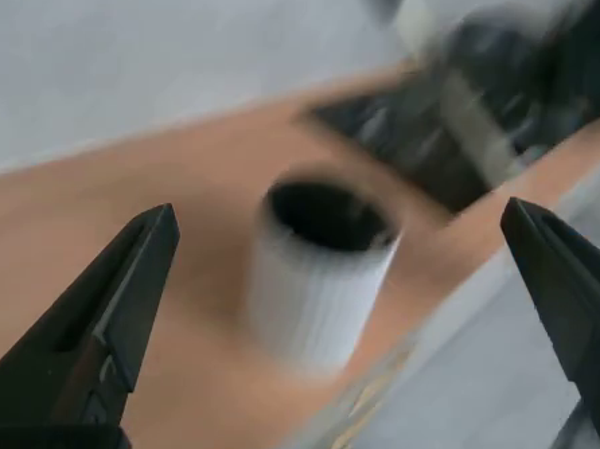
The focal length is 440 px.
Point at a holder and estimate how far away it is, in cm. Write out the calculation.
Position in the image: (314, 297)
Edge pixels: (253, 246), (376, 297)
Span in pixels = √((376 - 253)² + (297 - 246)²) = 133 px
Real span ≈ 13.4 cm
Distance from the camera = focal length · real span / span in pixels = 440 · 13.4 / 133 = 44.3 cm
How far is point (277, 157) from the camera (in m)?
0.891
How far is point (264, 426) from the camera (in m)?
0.488
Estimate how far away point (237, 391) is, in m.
0.510
